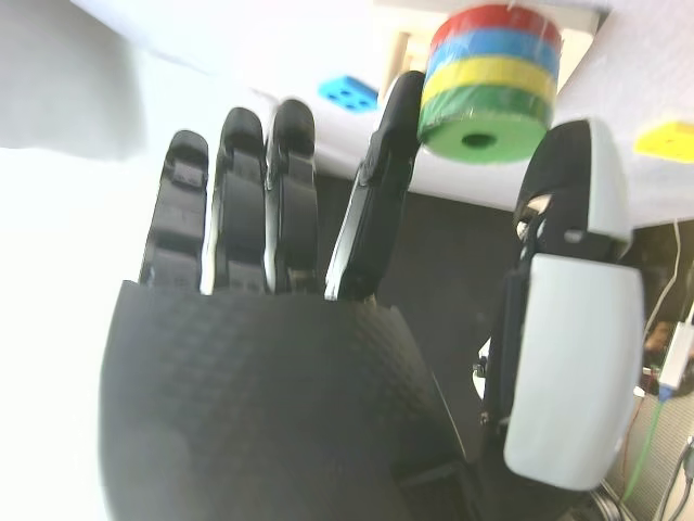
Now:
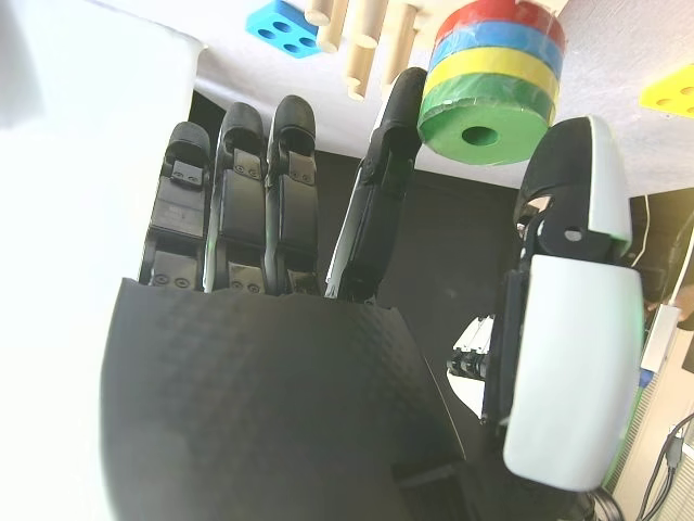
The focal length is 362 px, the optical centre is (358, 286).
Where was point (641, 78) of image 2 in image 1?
[632, 131]
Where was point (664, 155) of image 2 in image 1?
[668, 189]
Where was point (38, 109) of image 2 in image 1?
[142, 148]
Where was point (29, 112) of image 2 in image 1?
[136, 151]
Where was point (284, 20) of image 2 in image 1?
[350, 90]
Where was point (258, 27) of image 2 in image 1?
[328, 93]
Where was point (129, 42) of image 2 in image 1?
[220, 99]
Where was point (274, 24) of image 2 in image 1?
[341, 92]
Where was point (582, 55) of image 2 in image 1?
[583, 116]
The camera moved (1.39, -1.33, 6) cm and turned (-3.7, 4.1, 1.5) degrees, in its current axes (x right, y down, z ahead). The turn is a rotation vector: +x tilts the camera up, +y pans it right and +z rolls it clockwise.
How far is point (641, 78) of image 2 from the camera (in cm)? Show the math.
In image 1: (632, 131)
Lens distortion: too large to triangulate
Estimated depth: about 20.4 cm
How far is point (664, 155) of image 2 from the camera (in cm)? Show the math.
In image 1: (668, 189)
Lens distortion: too large to triangulate
Estimated depth: about 32.0 cm
